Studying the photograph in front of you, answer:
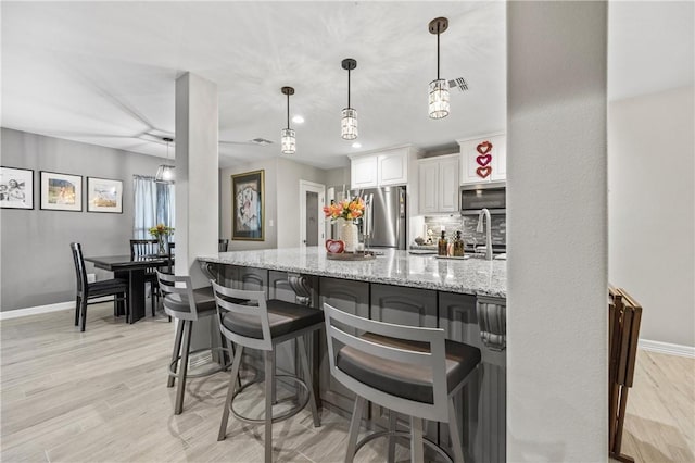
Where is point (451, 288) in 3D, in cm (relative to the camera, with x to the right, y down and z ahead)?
(41, 23, 122)

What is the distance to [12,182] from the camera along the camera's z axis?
385 centimetres

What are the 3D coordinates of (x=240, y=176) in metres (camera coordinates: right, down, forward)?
(-2.08, -1.06, 5.97)

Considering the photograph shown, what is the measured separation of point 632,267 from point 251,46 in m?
3.89

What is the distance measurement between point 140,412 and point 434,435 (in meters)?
1.79

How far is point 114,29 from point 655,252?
4.69 meters

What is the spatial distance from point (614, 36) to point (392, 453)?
111 inches

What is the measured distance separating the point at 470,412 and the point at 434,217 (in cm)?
387

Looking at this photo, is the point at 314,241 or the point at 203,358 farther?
the point at 314,241

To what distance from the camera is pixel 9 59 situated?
7.47 ft

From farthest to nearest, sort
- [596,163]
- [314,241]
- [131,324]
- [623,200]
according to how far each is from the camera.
[314,241]
[131,324]
[623,200]
[596,163]

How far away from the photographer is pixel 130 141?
435cm

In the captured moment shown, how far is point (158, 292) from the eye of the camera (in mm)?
4398

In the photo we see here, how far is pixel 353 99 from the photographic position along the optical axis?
9.84ft

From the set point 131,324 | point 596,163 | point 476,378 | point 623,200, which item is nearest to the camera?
point 596,163

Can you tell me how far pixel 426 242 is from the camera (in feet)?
15.6

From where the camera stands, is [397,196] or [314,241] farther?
[314,241]

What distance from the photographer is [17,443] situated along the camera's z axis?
166 centimetres

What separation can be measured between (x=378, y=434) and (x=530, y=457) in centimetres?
66

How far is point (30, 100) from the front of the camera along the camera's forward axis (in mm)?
2994

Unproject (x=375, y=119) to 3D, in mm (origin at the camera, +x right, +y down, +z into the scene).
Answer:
(320, -1297, 3549)

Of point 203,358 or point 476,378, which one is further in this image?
point 203,358

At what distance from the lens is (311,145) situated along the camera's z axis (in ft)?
15.3
